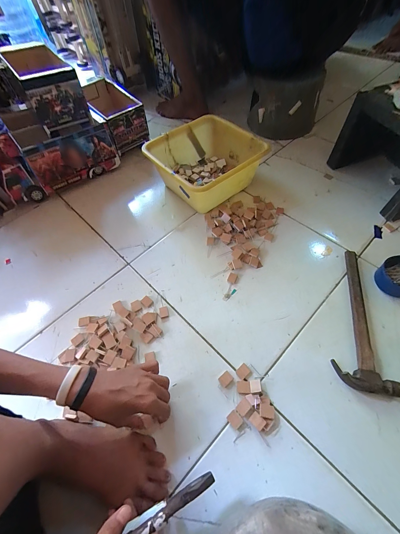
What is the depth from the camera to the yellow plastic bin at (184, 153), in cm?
69.6
